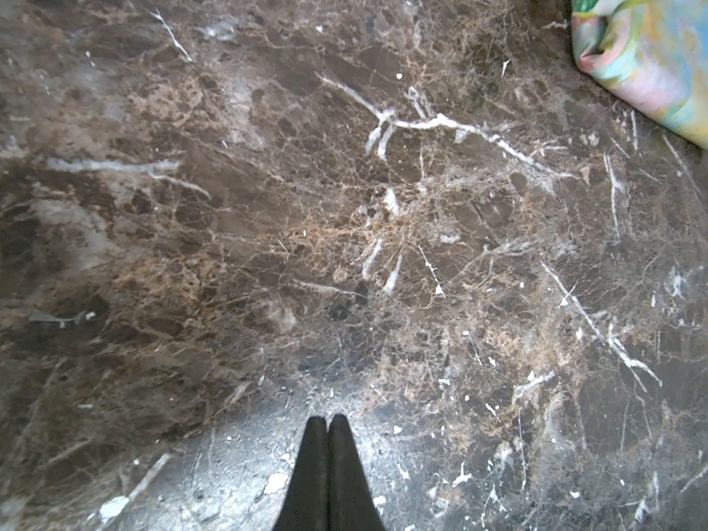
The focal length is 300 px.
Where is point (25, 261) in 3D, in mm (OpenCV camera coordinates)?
(-125, -1, 100)

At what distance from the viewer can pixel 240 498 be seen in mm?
127

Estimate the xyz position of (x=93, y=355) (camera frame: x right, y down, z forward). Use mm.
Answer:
(-103, 33, 107)

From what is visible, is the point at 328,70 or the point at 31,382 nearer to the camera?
the point at 31,382

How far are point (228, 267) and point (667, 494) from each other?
0.393 m

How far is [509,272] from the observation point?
0.217 metres

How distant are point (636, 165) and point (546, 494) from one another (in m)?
0.286

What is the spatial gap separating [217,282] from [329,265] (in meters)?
0.056

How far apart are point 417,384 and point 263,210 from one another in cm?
12.4

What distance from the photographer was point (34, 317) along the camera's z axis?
100mm

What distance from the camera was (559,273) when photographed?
9.51 inches

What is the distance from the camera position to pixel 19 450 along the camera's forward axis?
0.095 metres

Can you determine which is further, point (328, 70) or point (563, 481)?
point (563, 481)

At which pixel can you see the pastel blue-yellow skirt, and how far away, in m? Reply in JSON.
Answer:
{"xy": [668, 69], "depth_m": 0.288}

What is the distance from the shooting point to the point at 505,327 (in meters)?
0.210

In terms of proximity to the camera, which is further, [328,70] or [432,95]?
[432,95]

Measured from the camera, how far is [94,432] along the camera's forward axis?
10.6cm

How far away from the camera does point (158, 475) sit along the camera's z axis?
114 mm
